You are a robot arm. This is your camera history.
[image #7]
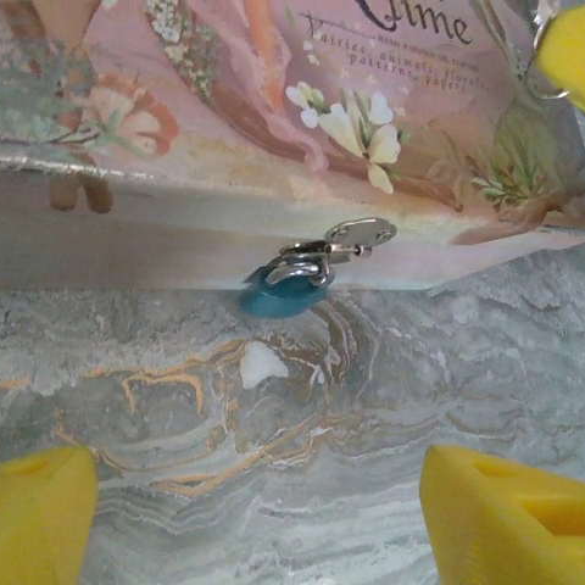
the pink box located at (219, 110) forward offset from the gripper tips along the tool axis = 0.044 meters
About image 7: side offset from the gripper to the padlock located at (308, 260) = right by 0.016 meters
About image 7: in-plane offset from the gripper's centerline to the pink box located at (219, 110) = left by 0.009 meters, up by 0.063 meters
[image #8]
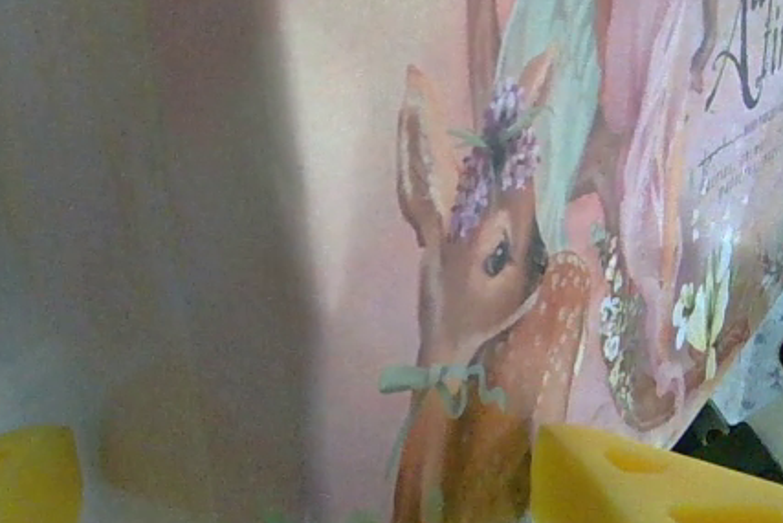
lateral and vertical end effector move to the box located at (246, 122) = left by 0.005 meters, up by 0.052 meters
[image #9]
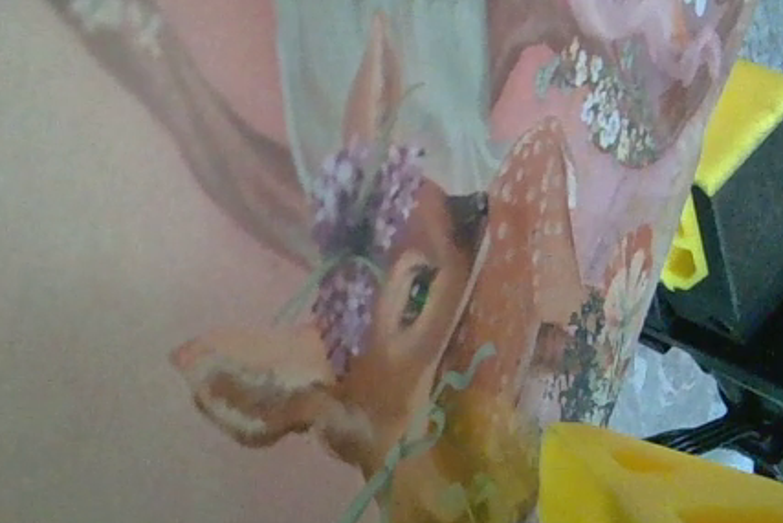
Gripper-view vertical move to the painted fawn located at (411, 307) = up
